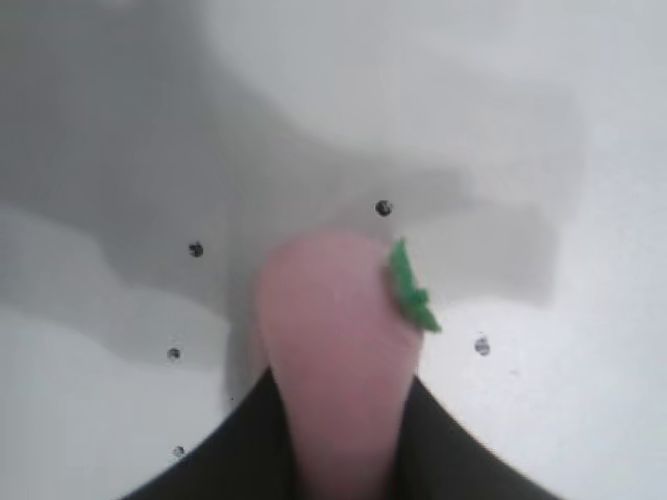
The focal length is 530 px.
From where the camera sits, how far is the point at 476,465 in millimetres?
73

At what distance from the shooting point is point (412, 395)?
0.093 meters

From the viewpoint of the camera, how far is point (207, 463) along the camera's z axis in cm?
7.1

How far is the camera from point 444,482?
0.067m

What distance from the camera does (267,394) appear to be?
0.092 meters

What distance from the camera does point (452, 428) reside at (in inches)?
3.27

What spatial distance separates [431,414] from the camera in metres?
0.087

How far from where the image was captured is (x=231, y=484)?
0.216ft
